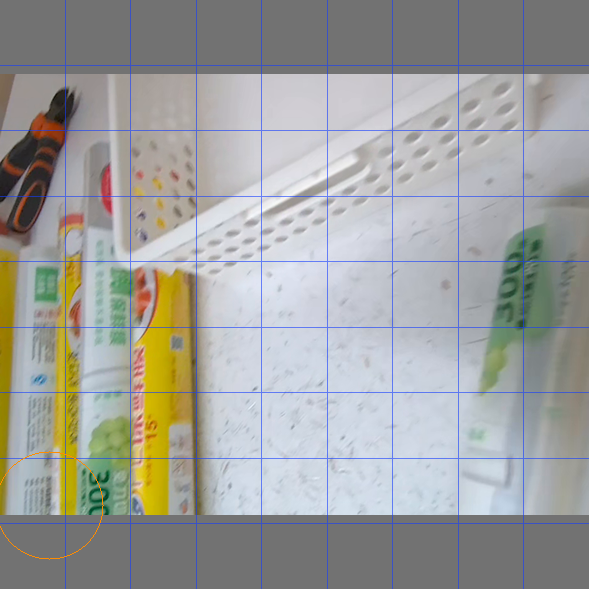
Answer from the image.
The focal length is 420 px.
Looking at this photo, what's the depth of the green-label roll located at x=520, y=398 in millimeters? 165 mm
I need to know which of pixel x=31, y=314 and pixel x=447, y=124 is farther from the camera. Pixel x=31, y=314
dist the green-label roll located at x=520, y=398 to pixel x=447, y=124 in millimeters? 123 mm
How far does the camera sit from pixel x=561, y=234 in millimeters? 171 mm
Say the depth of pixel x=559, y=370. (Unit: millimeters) 158 mm
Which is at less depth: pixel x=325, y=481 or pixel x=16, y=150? Pixel x=325, y=481
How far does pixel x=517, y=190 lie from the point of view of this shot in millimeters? 227 mm
